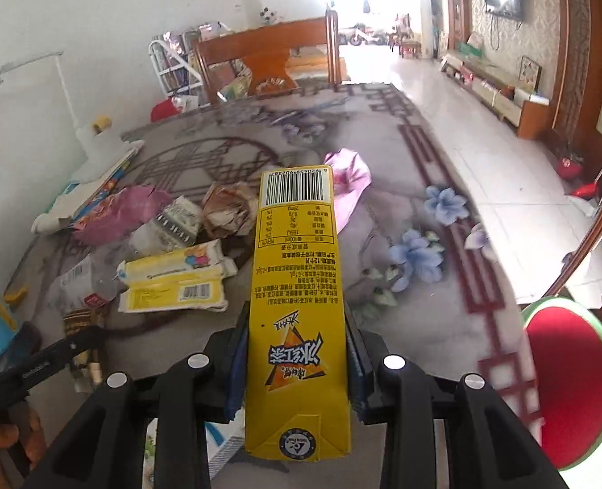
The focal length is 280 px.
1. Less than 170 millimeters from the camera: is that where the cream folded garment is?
I can't tell, because I don't see any cream folded garment.
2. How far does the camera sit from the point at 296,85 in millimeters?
668 millimeters
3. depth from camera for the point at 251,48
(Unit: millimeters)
609 millimeters
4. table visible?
yes
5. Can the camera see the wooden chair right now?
yes
